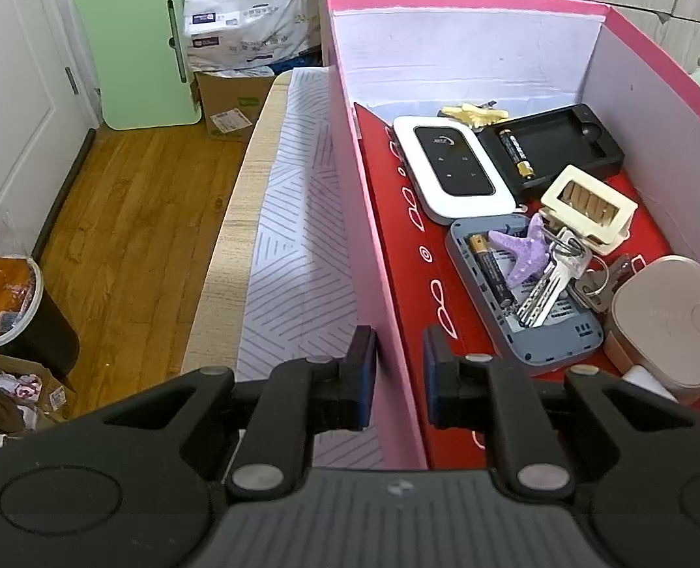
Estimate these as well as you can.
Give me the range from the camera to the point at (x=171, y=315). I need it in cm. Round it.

108 cm.

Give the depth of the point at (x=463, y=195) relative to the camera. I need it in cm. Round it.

28 cm.

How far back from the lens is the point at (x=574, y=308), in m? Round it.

0.24 m.

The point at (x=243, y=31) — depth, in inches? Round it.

43 in.

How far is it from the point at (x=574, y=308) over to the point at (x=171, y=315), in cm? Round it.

99 cm.

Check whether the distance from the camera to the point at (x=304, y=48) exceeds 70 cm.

Yes.

